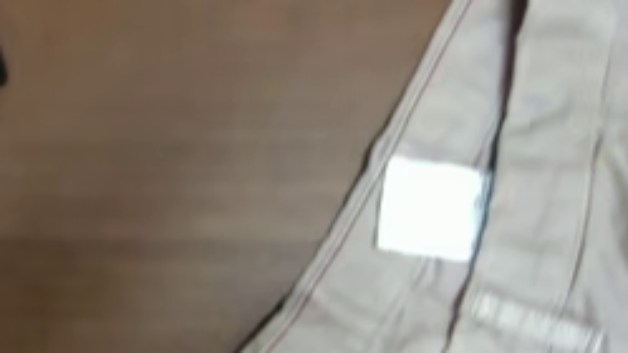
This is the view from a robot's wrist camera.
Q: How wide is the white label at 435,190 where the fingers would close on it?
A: 4.3 cm
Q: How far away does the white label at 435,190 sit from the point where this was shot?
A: 35.1 cm
